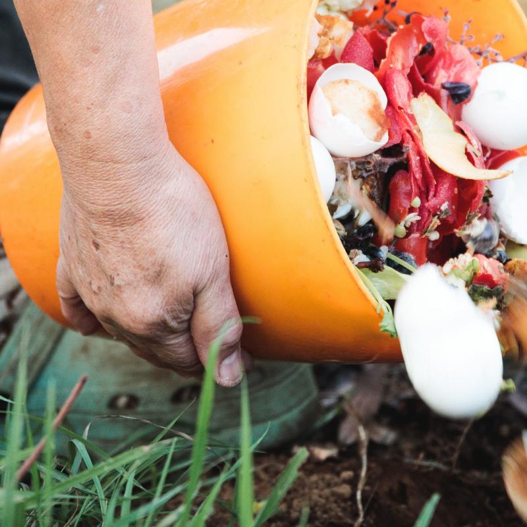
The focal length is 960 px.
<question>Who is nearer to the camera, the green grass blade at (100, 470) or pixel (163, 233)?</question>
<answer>green grass blade at (100, 470)</answer>
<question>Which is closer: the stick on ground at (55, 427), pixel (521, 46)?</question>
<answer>stick on ground at (55, 427)</answer>
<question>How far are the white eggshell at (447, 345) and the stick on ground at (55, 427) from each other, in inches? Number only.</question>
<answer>6.1</answer>
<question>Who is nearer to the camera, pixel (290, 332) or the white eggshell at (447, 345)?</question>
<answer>white eggshell at (447, 345)</answer>
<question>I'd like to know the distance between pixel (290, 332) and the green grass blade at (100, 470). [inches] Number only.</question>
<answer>5.0</answer>
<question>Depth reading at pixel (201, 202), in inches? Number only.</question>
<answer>16.6</answer>
